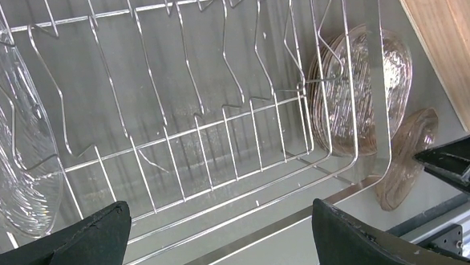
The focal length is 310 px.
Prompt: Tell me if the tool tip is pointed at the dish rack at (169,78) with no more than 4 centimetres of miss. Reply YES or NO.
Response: NO

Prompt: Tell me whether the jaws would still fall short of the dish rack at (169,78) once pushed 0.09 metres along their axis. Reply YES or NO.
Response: YES

